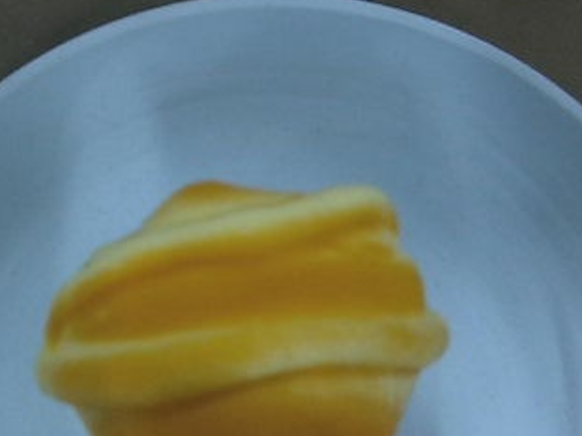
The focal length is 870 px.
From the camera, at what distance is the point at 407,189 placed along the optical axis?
0.211 m

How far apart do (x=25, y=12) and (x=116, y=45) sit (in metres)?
0.036

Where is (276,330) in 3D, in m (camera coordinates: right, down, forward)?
(-0.002, 0.017, 0.134)

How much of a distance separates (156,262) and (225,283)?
0.012m

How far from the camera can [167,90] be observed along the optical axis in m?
0.195

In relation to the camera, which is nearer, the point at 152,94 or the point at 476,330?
the point at 152,94

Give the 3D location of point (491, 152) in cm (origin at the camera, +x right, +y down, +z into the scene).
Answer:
(4.4, -1.5, 20.3)

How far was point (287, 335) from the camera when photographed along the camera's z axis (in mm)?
134

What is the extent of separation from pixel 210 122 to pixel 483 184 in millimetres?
65

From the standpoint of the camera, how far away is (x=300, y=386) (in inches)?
5.28

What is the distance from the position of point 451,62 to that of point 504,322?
0.066 m

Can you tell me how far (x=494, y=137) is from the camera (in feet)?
0.658

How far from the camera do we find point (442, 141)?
0.671 feet

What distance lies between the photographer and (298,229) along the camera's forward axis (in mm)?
144

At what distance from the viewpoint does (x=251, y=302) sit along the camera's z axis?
136 millimetres

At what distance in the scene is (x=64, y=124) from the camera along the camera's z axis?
0.628 feet

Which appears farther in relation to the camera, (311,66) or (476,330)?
(476,330)

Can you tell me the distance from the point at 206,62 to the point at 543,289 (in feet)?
0.314

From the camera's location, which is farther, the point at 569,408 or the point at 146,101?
the point at 569,408

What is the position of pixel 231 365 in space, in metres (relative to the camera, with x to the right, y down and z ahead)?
(-0.009, 0.022, 0.131)
